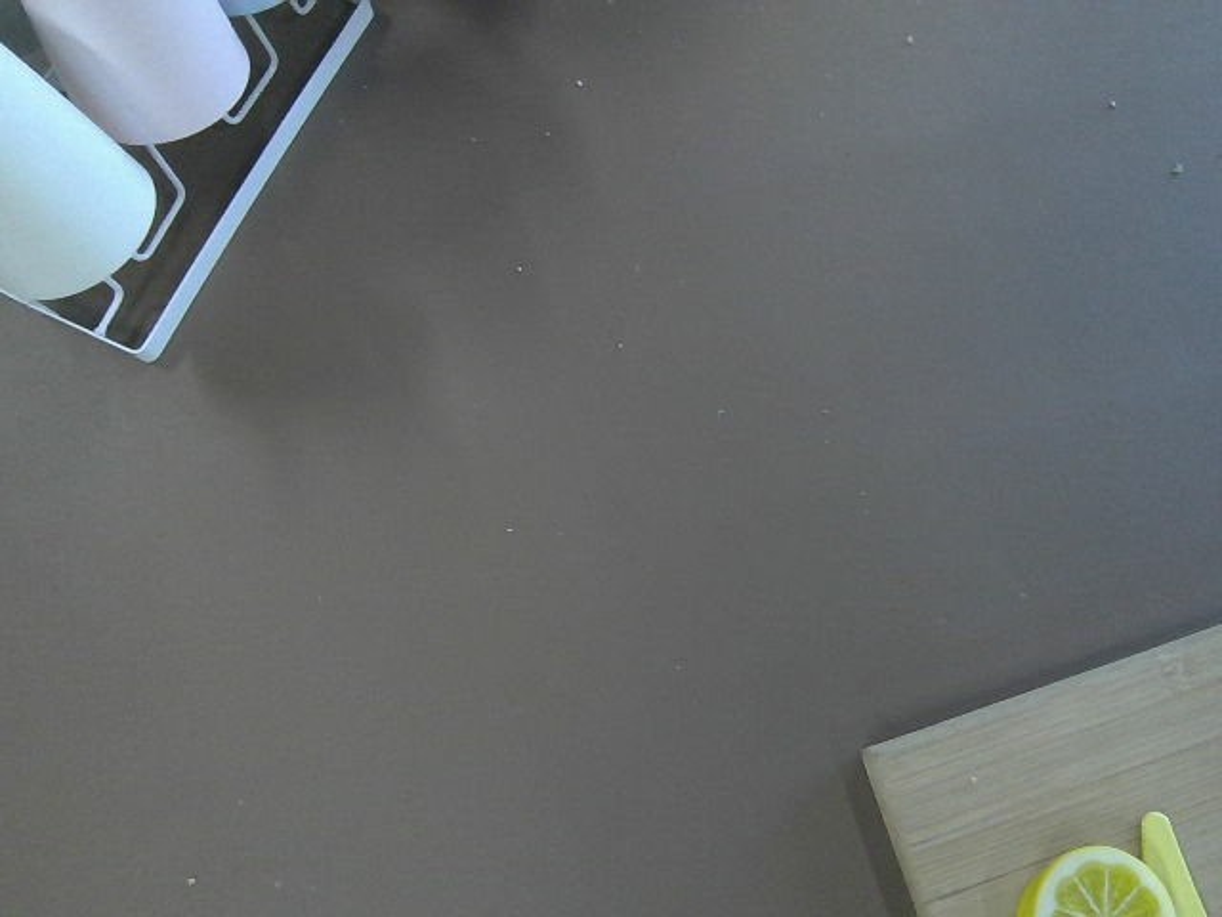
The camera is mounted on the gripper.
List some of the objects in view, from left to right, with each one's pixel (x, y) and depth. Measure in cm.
white dish rack: [210, 180], 45.5 cm
wooden cutting board: [972, 805], 38.0 cm
yellow knife: [1161, 853], 37.3 cm

